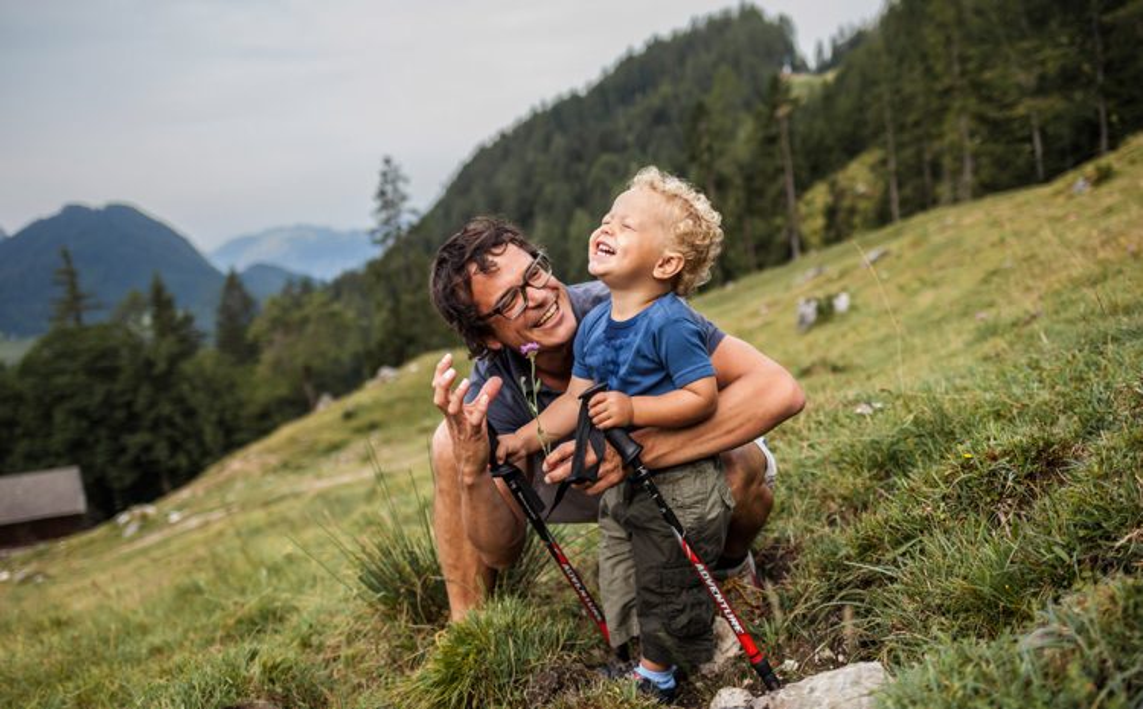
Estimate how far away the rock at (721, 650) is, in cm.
296.9
